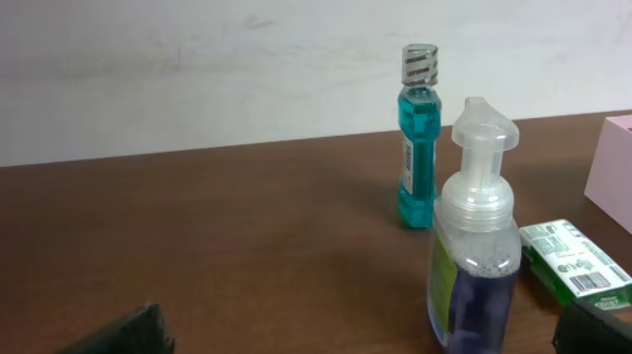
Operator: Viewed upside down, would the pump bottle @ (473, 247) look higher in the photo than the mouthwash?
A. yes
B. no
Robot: A
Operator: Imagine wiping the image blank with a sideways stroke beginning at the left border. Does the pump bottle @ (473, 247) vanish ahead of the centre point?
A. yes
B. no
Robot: B
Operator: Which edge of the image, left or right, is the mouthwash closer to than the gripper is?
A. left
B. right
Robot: B
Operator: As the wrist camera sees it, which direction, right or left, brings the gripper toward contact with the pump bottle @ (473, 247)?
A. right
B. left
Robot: A
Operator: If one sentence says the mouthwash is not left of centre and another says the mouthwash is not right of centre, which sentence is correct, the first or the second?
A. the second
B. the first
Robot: B
